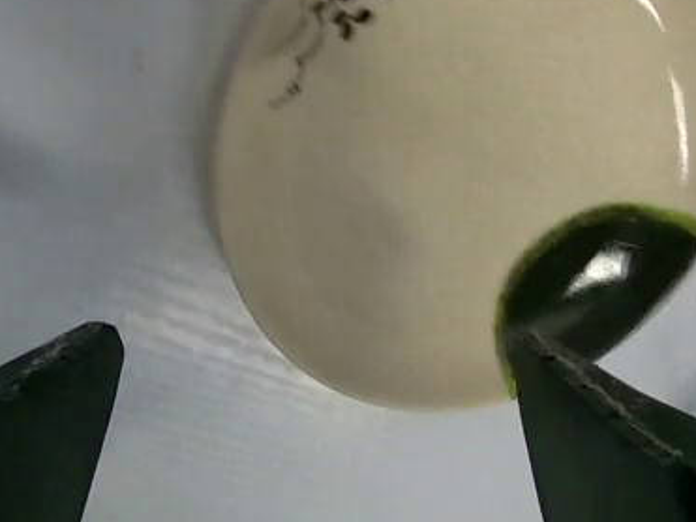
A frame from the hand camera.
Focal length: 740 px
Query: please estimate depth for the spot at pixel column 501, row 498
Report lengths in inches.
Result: 11.1 inches.
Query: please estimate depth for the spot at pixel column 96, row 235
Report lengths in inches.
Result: 6.7 inches.
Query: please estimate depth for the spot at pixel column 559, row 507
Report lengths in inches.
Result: 4.6 inches.
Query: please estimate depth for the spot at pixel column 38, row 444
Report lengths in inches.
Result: 4.4 inches.
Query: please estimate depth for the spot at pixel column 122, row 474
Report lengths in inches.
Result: 8.0 inches.
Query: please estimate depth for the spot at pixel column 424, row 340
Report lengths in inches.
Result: 8.6 inches.
